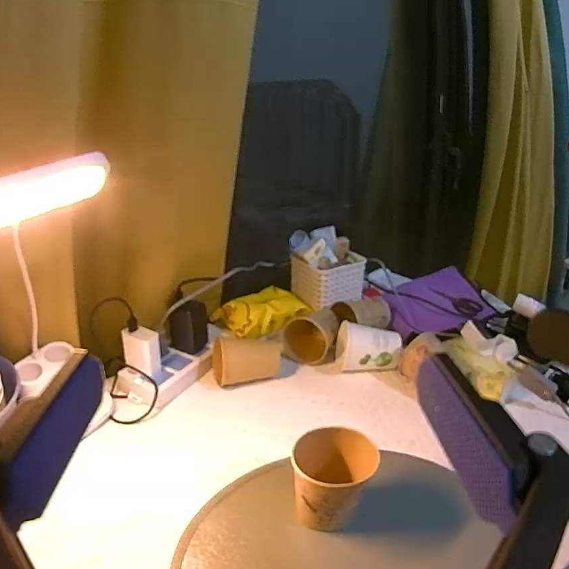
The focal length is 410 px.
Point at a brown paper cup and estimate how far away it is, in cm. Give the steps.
Position in the image: (239, 361)
Edges: (212, 361), (279, 361)
Span in the image = 279 - 212 = 67 px
Actual span ≈ 8.7 cm
Depth = focal length * actual span / span in the image = 410 * 8.7 / 67 = 53.2 cm
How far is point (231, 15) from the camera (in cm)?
42.9
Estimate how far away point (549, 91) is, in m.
0.939
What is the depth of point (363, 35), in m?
1.094
